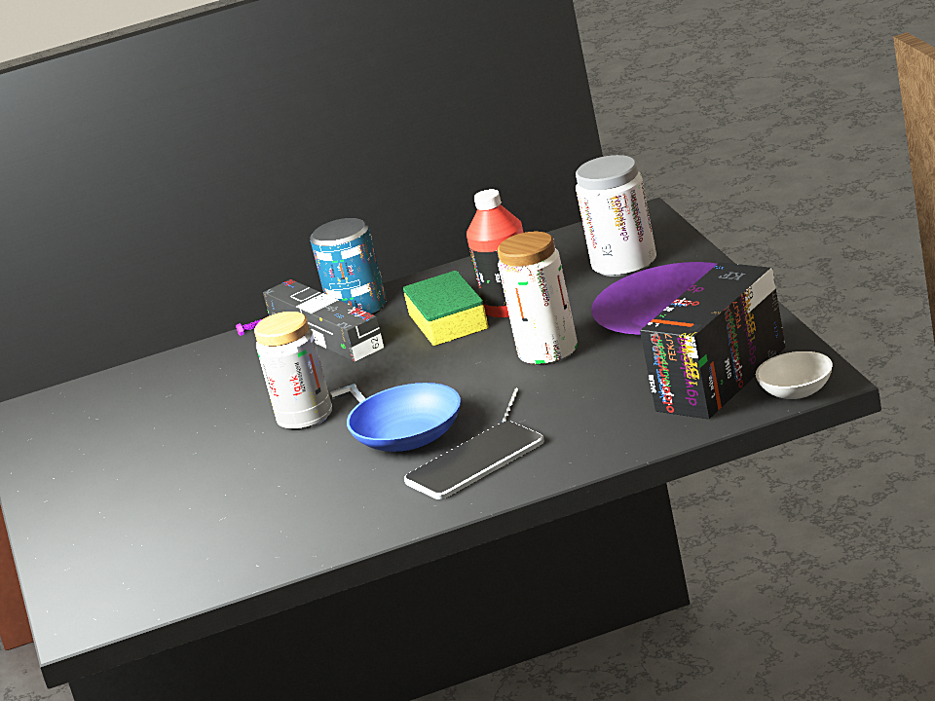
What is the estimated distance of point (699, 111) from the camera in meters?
5.514

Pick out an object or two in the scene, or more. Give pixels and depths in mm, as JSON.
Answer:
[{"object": "bowl", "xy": [794, 374], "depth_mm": 2531}, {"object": "can", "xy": [349, 264], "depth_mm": 2873}]

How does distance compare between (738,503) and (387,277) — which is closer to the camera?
(387,277)

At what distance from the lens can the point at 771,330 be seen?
2577 millimetres

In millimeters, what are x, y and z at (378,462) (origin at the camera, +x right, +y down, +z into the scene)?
(-97, 122, 2561)

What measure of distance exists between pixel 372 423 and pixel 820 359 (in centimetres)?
50.0

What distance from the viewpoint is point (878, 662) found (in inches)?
133.95

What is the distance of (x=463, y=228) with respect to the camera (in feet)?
10.823

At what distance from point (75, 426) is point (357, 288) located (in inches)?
15.03

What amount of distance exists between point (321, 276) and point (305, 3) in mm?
429

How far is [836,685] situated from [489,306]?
0.911 metres

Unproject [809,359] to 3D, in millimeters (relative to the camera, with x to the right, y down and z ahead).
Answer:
(368, 10, 2527)

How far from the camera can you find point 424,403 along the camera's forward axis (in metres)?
2.634

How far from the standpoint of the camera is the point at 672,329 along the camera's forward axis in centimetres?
247.7

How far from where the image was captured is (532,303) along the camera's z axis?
2.649 meters

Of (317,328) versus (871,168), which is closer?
(317,328)

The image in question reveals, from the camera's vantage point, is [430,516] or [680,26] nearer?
[430,516]

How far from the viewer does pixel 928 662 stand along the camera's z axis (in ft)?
11.079
